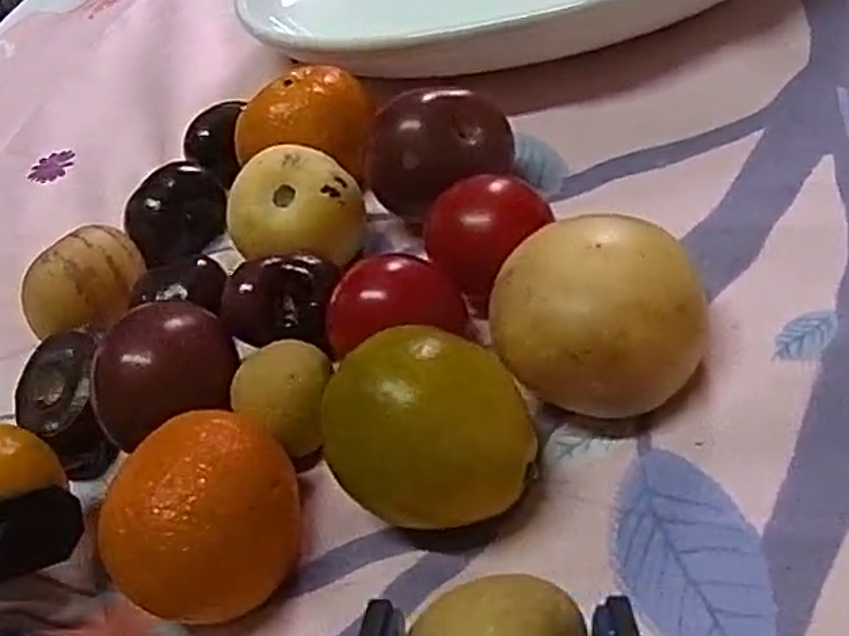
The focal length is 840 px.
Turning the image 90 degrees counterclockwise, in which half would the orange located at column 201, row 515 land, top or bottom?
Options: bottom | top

bottom

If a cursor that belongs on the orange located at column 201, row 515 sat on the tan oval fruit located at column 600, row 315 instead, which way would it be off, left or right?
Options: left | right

right

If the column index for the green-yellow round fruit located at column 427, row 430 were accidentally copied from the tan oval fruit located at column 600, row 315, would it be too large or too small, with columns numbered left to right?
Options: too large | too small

too large

